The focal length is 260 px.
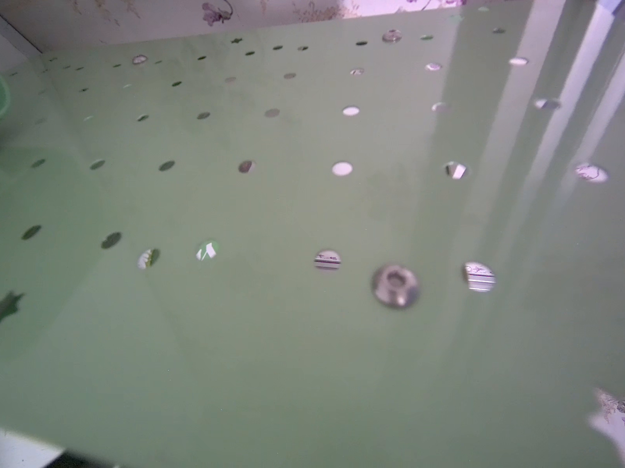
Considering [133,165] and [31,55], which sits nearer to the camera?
[133,165]

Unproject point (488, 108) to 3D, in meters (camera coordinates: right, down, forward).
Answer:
(0.058, -0.039, 0.087)

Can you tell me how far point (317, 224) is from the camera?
6.6 cm

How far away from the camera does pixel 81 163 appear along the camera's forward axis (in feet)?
0.318

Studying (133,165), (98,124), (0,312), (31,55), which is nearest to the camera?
(0,312)

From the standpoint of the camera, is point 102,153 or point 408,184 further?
point 102,153

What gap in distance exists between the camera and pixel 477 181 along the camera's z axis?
6.9 centimetres

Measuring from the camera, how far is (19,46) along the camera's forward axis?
0.201 m

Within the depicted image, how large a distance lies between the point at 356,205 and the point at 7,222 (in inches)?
4.31

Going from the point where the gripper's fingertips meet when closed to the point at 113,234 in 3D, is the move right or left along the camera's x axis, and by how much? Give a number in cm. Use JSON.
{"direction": "left", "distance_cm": 5.4}

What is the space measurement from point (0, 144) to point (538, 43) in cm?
23.8

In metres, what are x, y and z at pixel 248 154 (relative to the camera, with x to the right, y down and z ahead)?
(-0.021, -0.025, 0.087)

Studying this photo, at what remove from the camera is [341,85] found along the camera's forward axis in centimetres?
10.9

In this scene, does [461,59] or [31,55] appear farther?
[31,55]

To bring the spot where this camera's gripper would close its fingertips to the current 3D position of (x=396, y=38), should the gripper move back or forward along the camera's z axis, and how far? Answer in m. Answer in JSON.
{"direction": "forward", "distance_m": 0.032}

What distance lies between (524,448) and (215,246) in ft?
0.220

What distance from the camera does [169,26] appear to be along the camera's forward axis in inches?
8.39

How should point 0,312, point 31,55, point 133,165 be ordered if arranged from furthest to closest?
point 31,55, point 133,165, point 0,312

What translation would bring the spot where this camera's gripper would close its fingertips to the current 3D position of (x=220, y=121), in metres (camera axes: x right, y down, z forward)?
(-0.034, -0.091, 0.007)

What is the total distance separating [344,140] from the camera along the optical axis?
85 millimetres

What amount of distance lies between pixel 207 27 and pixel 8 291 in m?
0.231

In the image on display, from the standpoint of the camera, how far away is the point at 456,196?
0.219 feet

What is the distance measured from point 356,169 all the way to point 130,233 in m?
0.066

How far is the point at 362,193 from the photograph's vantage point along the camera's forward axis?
70 millimetres

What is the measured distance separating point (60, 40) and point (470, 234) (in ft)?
1.074

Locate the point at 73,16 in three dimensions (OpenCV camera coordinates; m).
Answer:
(-0.188, -0.161, 0.200)

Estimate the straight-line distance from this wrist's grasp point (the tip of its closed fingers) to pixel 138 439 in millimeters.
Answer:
61
